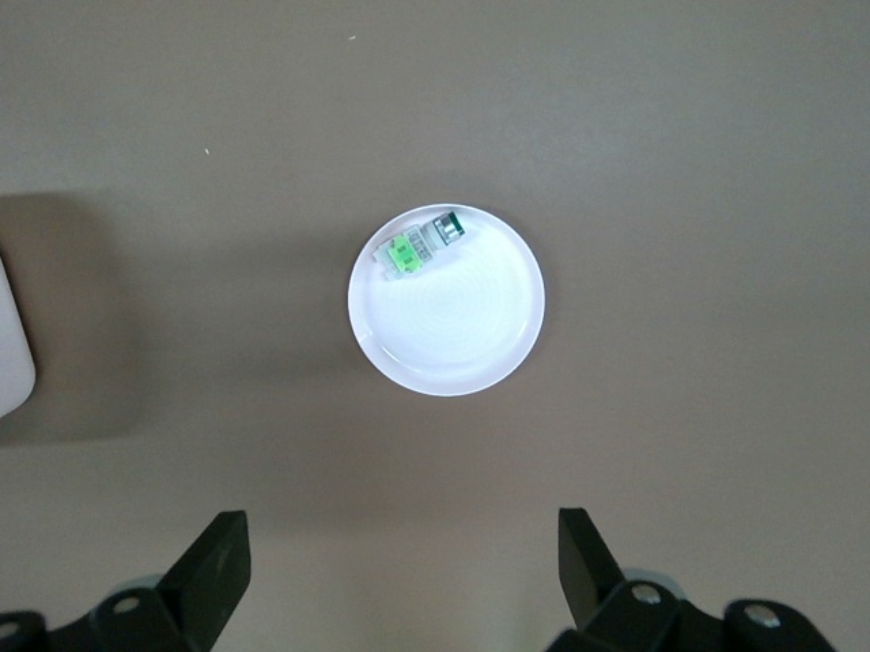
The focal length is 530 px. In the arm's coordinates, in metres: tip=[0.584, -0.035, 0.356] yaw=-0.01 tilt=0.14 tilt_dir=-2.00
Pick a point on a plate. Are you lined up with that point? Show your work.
Plate: at (449, 329)
Where the gripper would land: (443, 301)
Offset right in the image ≈ 0.005 m
Offset up in the image ≈ -0.028 m
Image right, in the arm's axes = (cos(yaw), sin(yaw)) = (cos(-0.01), sin(-0.01)) = (1.000, -0.010)
Image up, in the arm's axes = (-sin(yaw), cos(yaw)) = (0.010, 1.000)
Move = offset right × image right + offset up × image up = 0.005 × (1.000, -0.010) + (-0.028) × (0.010, 1.000) = (0.005, -0.028) m
Goal = tip + move = (0.584, -0.035) + (0.005, -0.028) = (0.589, -0.063) m
Length of the move = √(0.005² + (-0.028)²) = 0.028 m
Lined up (within 0.02 m)? 0.028 ≥ 0.02, so no
